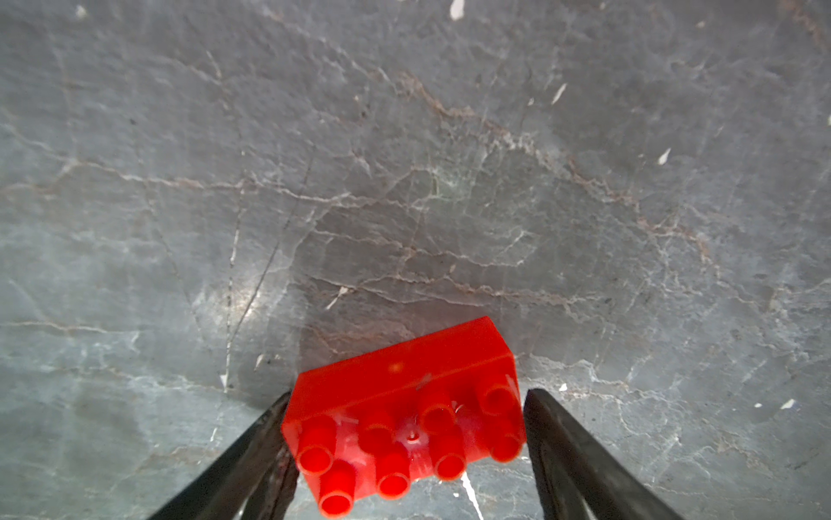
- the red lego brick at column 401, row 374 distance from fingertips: 2.6 centimeters
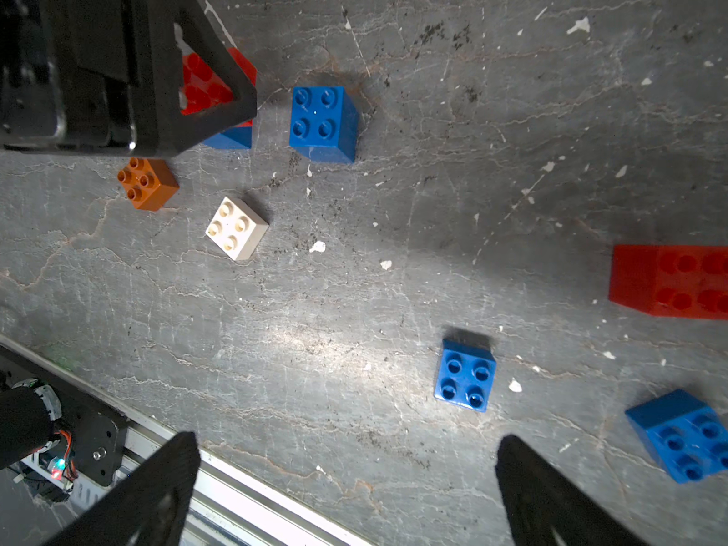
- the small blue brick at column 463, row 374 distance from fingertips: 11.6 centimeters
